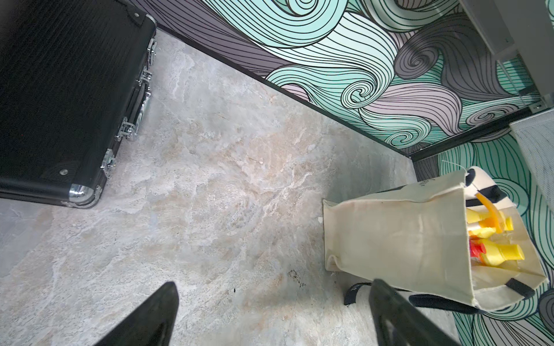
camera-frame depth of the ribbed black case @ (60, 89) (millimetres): 229
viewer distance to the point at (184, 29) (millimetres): 422
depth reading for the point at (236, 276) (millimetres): 324
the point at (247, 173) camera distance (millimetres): 395
